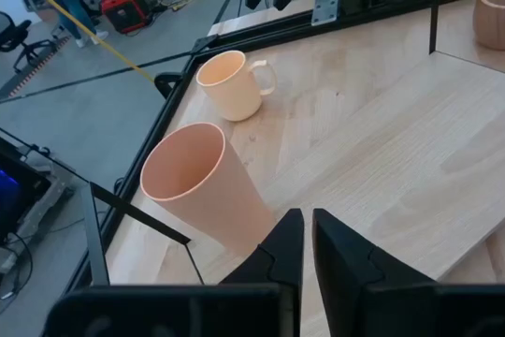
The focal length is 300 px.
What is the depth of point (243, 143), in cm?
48.7
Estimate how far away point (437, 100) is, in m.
0.347
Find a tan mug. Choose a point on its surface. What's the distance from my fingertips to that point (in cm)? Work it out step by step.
Where the fingertips would meet: at (308, 224), depth ≈ 11.0 cm
Tan mug: at (243, 99), depth ≈ 48.9 cm
Ahead = object depth - fingertip depth = 48.9 - 11.0 = 37.9 cm
Right of the fingertips ≈ -6.9 cm
Down from the fingertips ≈ -13.5 cm
Straight-line distance = sqrt(ahead^2 + right^2 + down^2) = sqrt(37.9^2 + (-6.9)^2 + (-13.5)^2) = 40.8 cm
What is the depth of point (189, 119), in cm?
58.0
